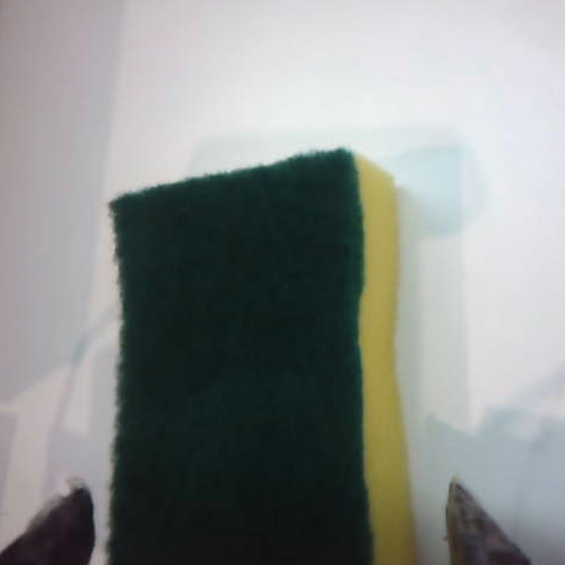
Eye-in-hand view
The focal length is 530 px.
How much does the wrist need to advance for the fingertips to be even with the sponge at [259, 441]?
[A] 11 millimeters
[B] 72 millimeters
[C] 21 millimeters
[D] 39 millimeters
C

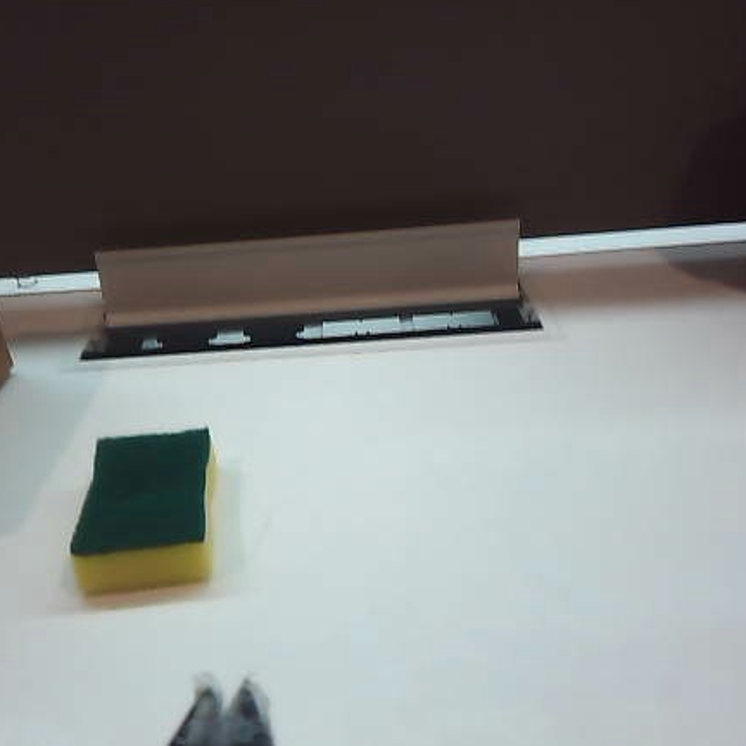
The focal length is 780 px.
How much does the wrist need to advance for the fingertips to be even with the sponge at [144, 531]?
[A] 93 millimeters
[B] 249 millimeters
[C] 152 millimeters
B

